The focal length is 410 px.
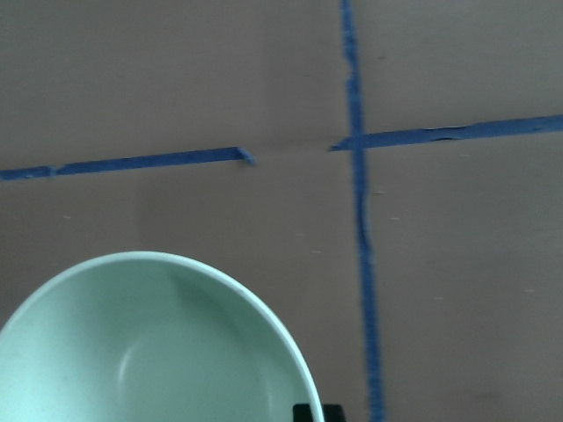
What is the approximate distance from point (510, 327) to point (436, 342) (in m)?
0.05

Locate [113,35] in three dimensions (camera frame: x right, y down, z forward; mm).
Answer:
(-145, -150, 349)

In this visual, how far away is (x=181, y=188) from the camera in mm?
326

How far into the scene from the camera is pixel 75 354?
0.19 metres

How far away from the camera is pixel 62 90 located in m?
0.36

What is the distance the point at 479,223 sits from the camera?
0.26 meters

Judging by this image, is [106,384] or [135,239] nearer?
[106,384]

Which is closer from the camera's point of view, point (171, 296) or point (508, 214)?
point (171, 296)

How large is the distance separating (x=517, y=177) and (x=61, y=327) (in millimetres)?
271

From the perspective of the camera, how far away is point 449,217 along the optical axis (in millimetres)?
269

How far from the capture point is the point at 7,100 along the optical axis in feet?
1.25

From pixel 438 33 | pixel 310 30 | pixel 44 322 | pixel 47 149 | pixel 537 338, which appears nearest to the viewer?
pixel 44 322

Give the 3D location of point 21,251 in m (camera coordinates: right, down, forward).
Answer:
(-0.238, 0.038, 0.369)

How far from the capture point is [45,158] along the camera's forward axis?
0.37 meters

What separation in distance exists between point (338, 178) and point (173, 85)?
0.511 feet

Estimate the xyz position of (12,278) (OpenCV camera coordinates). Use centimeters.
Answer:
(-24.7, 6.3, 37.1)

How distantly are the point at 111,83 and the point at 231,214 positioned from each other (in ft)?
0.52

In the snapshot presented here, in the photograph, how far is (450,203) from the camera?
270mm

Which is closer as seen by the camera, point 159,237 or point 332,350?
point 332,350

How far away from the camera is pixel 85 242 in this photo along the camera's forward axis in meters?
0.35

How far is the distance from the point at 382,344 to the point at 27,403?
20.7 centimetres

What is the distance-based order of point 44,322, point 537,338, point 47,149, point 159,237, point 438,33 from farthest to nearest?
point 47,149
point 159,237
point 438,33
point 537,338
point 44,322

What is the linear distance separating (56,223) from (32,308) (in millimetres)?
207
